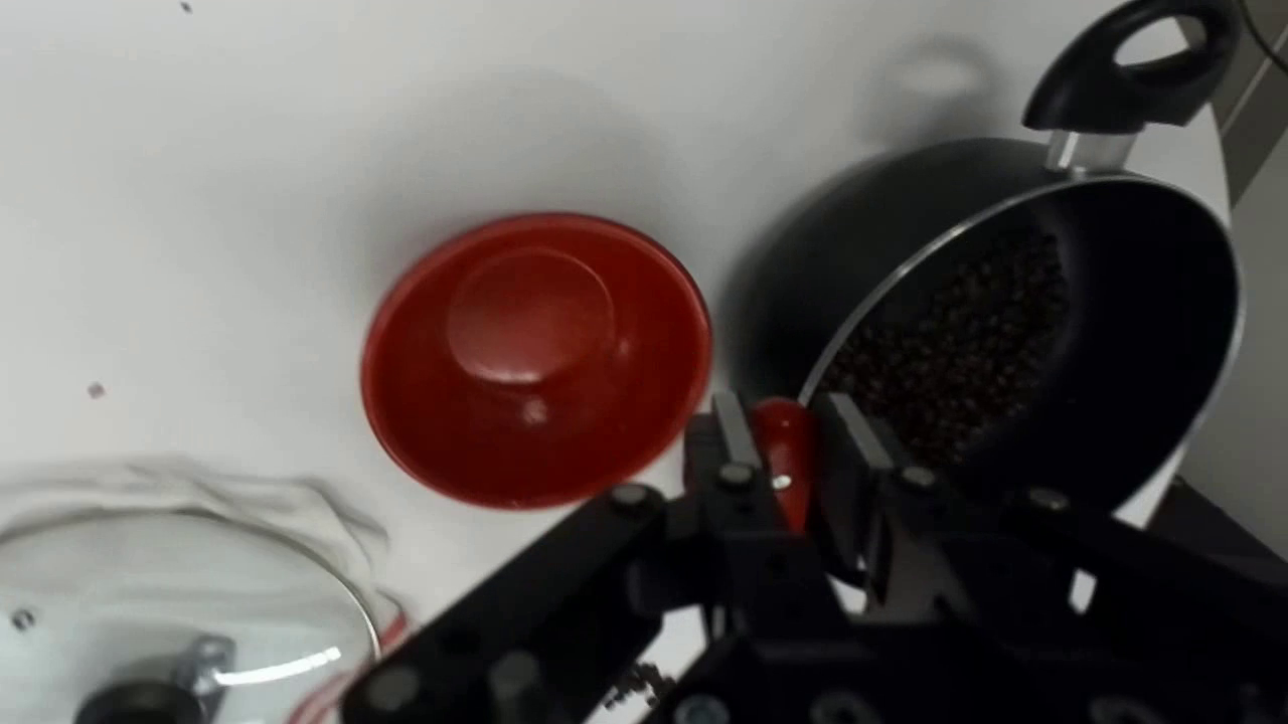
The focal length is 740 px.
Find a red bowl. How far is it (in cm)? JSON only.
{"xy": [538, 350], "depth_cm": 39.3}
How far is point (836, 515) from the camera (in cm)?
14.5
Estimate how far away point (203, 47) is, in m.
0.29
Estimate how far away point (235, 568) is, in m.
0.41
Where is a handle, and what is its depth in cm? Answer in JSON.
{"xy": [1098, 97], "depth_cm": 27.7}
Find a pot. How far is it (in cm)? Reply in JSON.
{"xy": [914, 217], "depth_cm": 30.6}
